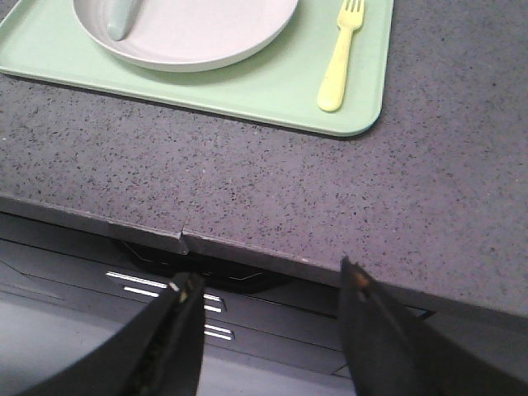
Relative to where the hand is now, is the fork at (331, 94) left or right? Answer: Right
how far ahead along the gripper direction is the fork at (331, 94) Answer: Roughly 10.9 in
